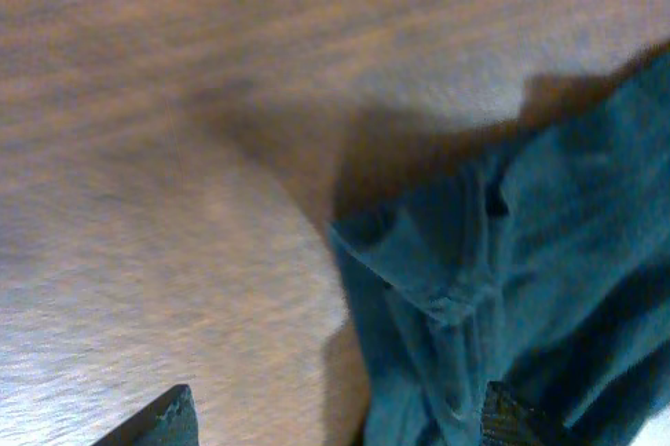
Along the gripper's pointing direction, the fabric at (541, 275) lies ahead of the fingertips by 6.1 cm.
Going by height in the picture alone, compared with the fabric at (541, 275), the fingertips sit lower.
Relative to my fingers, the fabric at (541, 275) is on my right.
